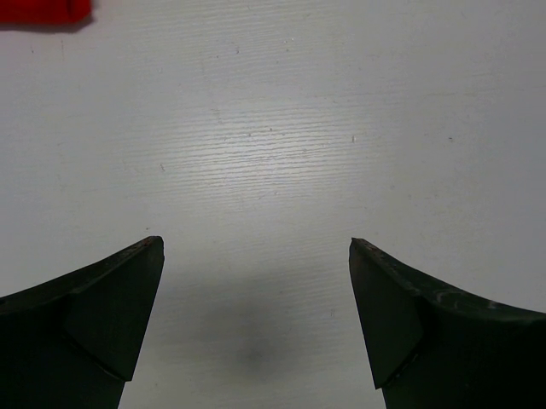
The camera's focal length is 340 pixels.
- point column 167, row 318 to point column 457, row 302 depth separation: 202 millimeters.
- point column 257, row 143 to point column 89, row 92 straight line: 147 millimeters.
- Distance (point column 167, row 318, point column 217, row 285): 50 millimeters.
- point column 89, row 92 distance from lens: 279 millimeters.
- point column 40, row 59 camera range: 277 millimeters.
